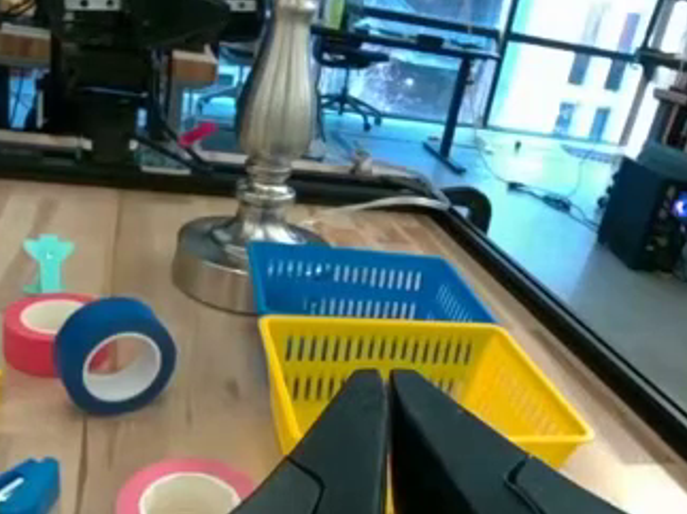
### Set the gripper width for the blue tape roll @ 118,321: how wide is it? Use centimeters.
5.9

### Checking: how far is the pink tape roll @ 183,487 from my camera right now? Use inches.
12.2

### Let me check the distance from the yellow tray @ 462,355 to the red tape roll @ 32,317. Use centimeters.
26.3

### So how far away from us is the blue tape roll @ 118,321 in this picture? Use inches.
14.1

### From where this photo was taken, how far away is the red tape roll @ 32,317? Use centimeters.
42.0

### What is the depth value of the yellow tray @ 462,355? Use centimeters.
42.7

